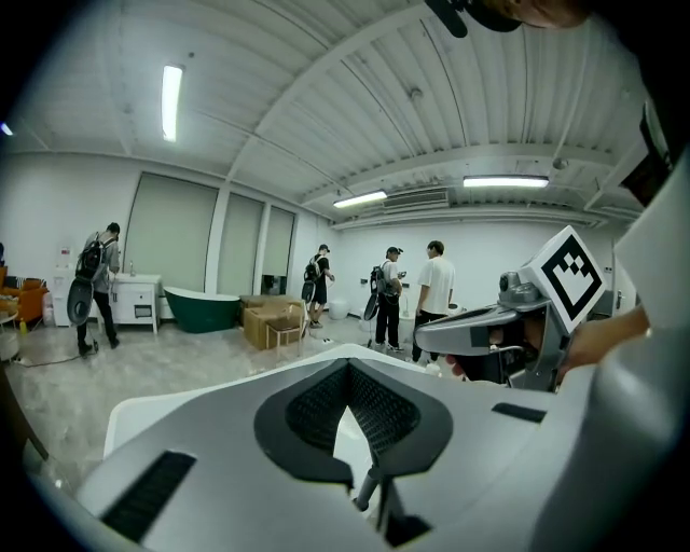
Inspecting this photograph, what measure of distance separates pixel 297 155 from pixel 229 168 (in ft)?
5.195

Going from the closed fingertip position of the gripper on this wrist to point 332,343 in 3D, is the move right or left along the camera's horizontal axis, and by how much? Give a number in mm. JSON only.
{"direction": "left", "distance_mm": 202}

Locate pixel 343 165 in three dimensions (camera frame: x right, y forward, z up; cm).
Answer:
(-1.5, 239.8, 184.0)

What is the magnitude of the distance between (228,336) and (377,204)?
12.967 ft

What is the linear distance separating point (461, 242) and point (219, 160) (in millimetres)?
4864

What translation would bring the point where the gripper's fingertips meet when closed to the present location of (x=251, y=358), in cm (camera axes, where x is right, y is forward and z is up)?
(-116.5, 164.6, -97.8)

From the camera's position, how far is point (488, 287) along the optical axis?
254.1 centimetres

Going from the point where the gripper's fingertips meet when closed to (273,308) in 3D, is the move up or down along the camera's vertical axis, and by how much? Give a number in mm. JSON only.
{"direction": "down", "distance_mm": 471}

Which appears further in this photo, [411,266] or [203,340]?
[411,266]

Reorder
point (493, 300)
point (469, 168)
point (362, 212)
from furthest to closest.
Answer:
point (362, 212) → point (493, 300) → point (469, 168)

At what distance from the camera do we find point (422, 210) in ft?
9.618

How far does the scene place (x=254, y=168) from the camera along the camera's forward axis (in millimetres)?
2483

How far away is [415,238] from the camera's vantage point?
11.316ft

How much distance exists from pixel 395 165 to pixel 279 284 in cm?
348.6

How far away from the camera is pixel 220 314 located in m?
2.265

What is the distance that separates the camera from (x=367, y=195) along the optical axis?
269.0 centimetres

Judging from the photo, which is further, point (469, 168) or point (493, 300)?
point (493, 300)

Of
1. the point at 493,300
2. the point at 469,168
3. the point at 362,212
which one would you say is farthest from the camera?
the point at 362,212

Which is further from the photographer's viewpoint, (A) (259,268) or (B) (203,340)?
(A) (259,268)

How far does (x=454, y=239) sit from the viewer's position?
2960 millimetres

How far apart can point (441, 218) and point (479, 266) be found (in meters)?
1.264

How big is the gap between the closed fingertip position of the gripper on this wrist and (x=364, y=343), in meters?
2.910

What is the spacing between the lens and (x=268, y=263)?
3587mm

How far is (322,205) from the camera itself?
3930 millimetres

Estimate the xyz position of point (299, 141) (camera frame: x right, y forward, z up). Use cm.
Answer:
(-63.6, 187.4, 190.5)

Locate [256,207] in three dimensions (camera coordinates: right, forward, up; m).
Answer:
(-1.937, 3.175, 1.514)

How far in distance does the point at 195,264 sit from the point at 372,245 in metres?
3.929
